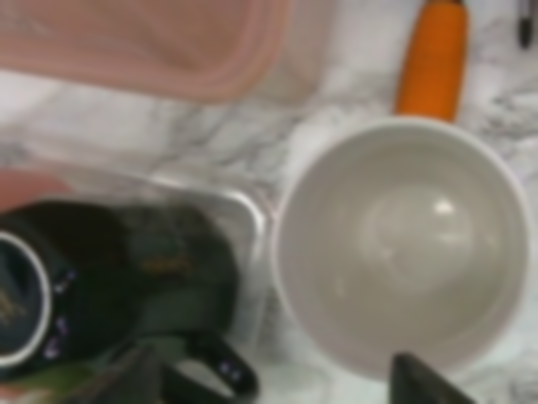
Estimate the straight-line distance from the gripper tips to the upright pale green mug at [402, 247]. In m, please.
0.148 m from the fingertips.
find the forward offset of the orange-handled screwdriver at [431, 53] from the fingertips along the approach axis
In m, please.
Approx. 0.154 m.
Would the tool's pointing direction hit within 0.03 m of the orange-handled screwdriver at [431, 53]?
No.
